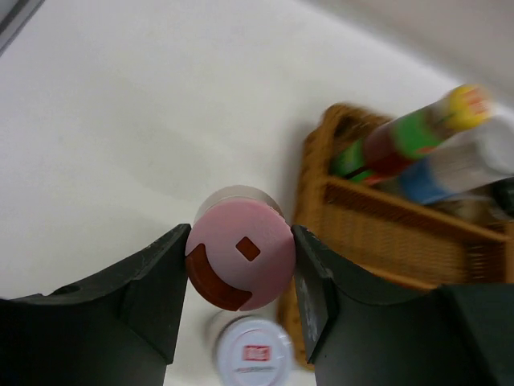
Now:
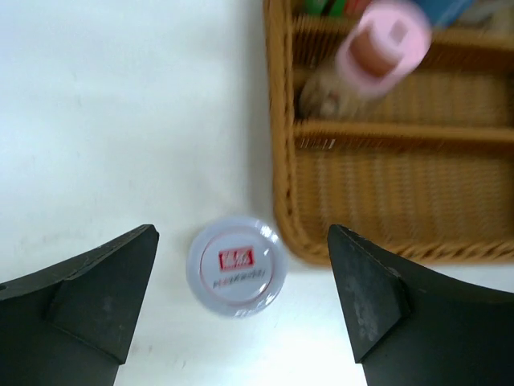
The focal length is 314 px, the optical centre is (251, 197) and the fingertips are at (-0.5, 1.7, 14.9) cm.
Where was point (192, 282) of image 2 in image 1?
[218, 364]
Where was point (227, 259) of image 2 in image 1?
[249, 352]
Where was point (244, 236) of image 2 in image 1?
[266, 338]
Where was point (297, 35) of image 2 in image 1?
[329, 186]
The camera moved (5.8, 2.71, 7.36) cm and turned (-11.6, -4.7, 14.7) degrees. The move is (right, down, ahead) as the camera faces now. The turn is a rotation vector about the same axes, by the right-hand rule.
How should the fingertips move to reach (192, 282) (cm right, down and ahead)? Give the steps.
Same point in image 1: (218, 364)
Lens distortion: small
Corrected for the turn = (218, 364) rotated by (11.6, 4.7, -14.7) degrees = (277, 289)
Disparity in x = 277 - 192 = 85 px
Pixels from centre = 277 - 251 = 26 px
Depth = (focal length · move right - pixels from centre · move ahead) / disparity = (314 · 5.8 - 26 · 7.36) / 85 = (1821.2 - 191.36) / 85 = 1629.84 / 85 = 19.2 cm
Right of the camera = (x - centre x) · depth / focal length = (192 - 251) · 19.2 / 314 = -3.6 cm
Down from the camera = (y - centre y) · depth / focal length = (282 - 197) · 19.2 / 314 = 5.2 cm
Offset = (right, down, depth) - fingertips = (-3.6, 5.2, 19.2) - (-0.5, 1.7, 14.9) = (-3.1, 3.5, 4.3) cm
Between the fingers? no
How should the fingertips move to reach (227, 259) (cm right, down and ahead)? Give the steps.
Same point in image 1: (249, 352)
Lens distortion: small
Corrected for the turn = (249, 352) rotated by (11.6, 4.7, -14.7) degrees = (303, 273)
Disparity in x = 303 - 227 = 76 px
Pixels from centre = 303 - 251 = 52 px
Depth = (focal length · move right - pixels from centre · move ahead) / disparity = (314 · 5.8 - 52 · 7.36) / 76 = (1821.2 - 382.72) / 76 = 1438.48 / 76 = 18.9 cm
Right of the camera = (x - centre x) · depth / focal length = (227 - 251) · 18.9 / 314 = -1.4 cm
Down from the camera = (y - centre y) · depth / focal length = (259 - 197) · 18.9 / 314 = 3.7 cm
Offset = (right, down, depth) - fingertips = (-1.4, 3.7, 18.9) - (-0.5, 1.7, 14.9) = (-0.9, 2.0, 4.0) cm
Between the fingers? no
